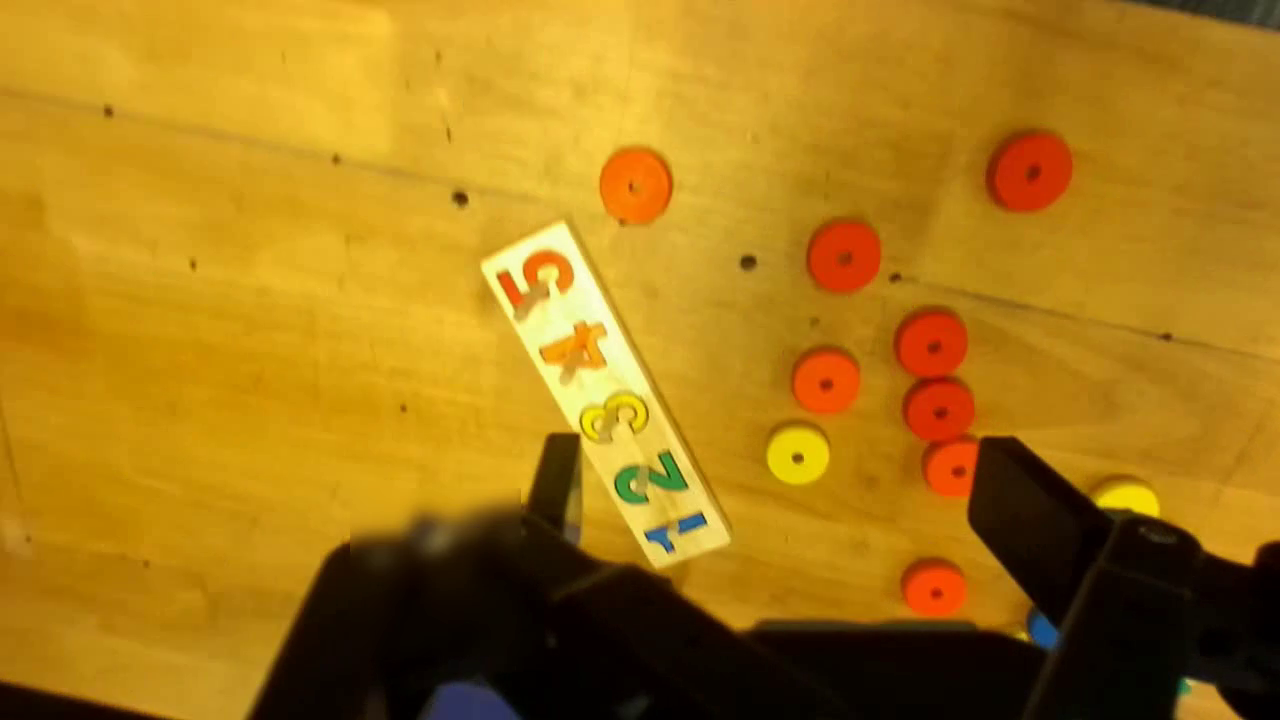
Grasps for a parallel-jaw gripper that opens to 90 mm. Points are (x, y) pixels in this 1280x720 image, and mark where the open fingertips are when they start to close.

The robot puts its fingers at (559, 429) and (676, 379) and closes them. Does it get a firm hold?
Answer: Yes

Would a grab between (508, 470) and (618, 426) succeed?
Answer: No

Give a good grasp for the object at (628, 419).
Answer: [[560, 428], [675, 381]]

